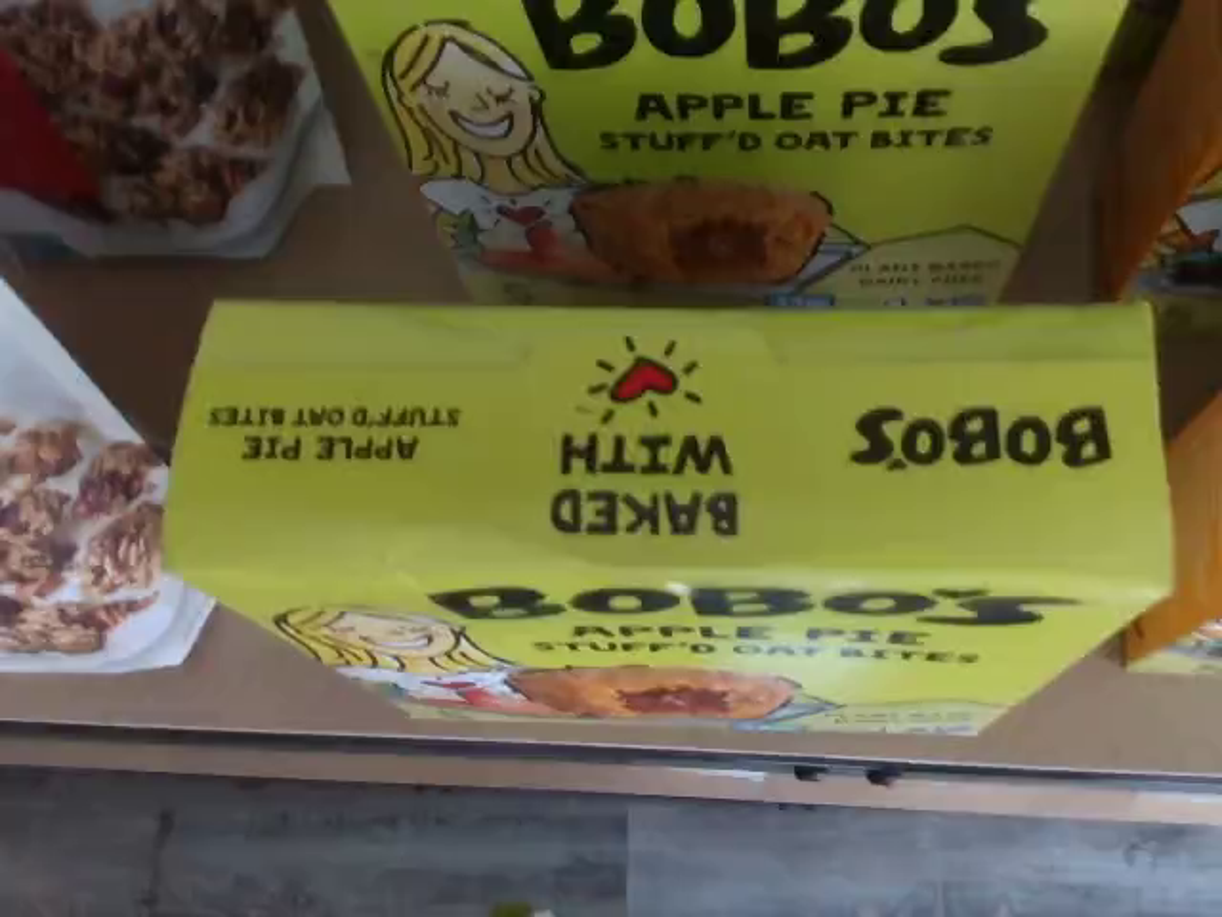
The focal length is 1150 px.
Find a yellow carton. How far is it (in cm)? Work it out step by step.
Pixel: (745, 520)
Endpoints: (168, 515), (1167, 519)
Size in the image = √((1167 - 168)² + (519 - 515)²) = 999 px
Real size ≈ 15.2 cm
Depth = focal length × real size / size in the image = 1150 × 15.2 / 999 = 17.5 cm
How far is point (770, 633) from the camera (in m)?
0.211
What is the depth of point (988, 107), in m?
0.247
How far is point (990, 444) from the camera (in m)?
0.174
